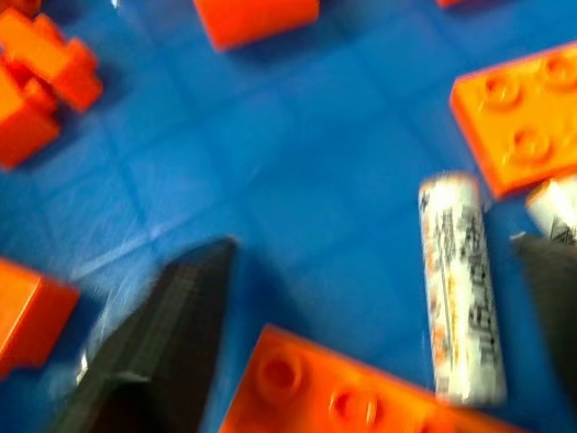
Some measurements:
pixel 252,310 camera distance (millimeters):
103
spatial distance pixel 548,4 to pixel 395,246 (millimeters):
88
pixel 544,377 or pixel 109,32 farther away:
pixel 109,32
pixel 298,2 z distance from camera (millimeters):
119
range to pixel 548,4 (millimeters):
122
